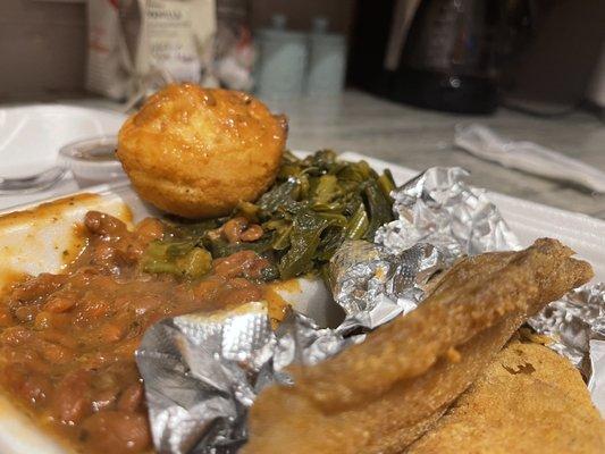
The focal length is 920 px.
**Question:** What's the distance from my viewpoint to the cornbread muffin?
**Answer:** 13.1 inches

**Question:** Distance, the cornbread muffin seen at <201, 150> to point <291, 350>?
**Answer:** 3.9 inches

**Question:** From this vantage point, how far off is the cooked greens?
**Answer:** 13.3 inches

